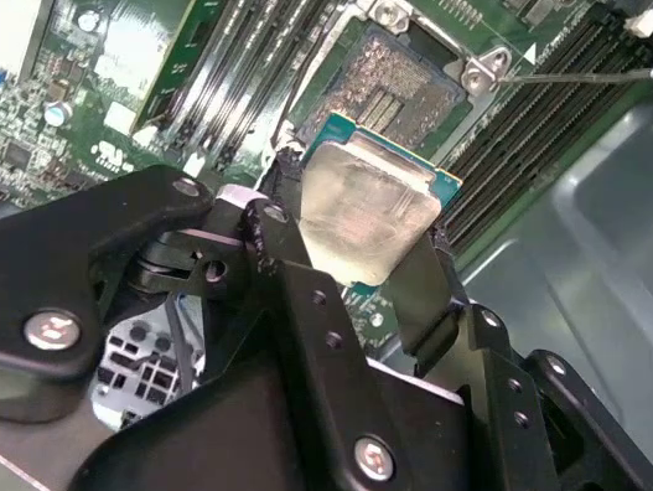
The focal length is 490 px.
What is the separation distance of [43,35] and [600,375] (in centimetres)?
25.3

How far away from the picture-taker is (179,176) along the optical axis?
10.7 cm

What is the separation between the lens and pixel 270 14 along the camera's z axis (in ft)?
0.64

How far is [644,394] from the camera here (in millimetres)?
153

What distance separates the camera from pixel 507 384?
9.3 cm

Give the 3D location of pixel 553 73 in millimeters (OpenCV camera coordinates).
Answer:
(96, -73, 207)

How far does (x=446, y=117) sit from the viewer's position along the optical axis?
0.711 feet

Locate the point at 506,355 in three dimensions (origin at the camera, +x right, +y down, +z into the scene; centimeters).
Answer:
(4.0, 2.4, 10.9)

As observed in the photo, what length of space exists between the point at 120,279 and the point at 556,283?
17.9cm

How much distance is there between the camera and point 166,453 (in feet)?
0.19

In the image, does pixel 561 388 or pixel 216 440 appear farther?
pixel 561 388

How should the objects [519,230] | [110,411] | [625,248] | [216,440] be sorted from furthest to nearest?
[519,230]
[110,411]
[625,248]
[216,440]

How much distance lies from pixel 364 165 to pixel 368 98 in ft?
0.28

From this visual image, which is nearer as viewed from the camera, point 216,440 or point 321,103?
point 216,440

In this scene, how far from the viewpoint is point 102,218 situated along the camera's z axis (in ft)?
0.27

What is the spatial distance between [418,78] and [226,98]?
83 millimetres

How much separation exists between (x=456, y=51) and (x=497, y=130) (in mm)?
42

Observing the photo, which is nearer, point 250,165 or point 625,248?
point 625,248

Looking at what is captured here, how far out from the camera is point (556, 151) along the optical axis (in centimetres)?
22.6

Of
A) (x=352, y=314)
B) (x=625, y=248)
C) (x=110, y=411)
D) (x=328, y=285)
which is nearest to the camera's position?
(x=328, y=285)

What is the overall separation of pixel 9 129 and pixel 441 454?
0.24 m

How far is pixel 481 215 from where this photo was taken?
0.25 m

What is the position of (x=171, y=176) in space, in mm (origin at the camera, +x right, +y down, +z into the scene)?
(-33, -15, 105)
